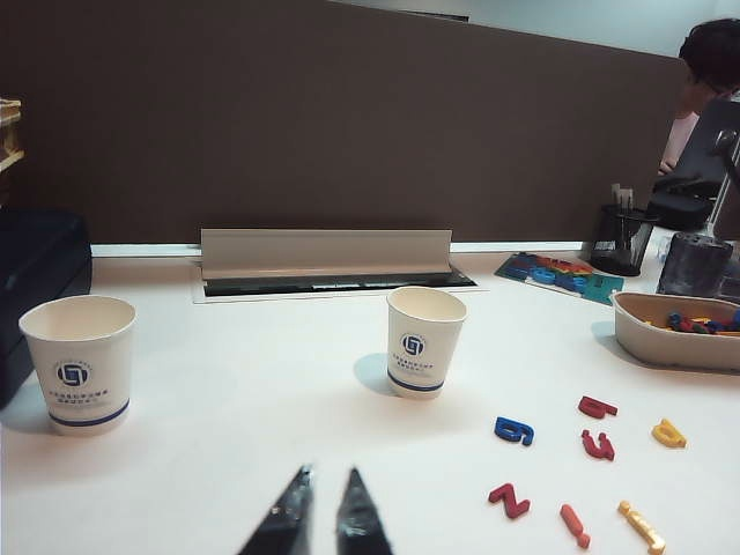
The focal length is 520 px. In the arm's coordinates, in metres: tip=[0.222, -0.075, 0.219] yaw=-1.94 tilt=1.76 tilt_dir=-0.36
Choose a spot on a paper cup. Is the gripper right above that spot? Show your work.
Paper cup: pixel (81, 387)
Spot straight below the gripper: below the image
Gap right in the image ≈ -0.191 m
Gap up in the image ≈ 0.247 m
Image right, in the arm's axes = (cos(yaw), sin(yaw)) = (cos(-1.94), sin(-1.94)) = (-0.361, -0.933)
Image up, in the arm's axes = (-sin(yaw), cos(yaw)) = (0.933, -0.361)
Move = gap right × image right + gap up × image up = -0.191 × (-0.361, -0.933) + 0.247 × (0.933, -0.361) = (0.299, 0.089) m
New position = tip + move = (0.222, -0.075) + (0.299, 0.089) = (0.521, 0.014) m
Length of the move = √(0.299² + 0.089²) = 0.312 m
Lined up (within 0.02 m)? 0.312 ≥ 0.02, so no
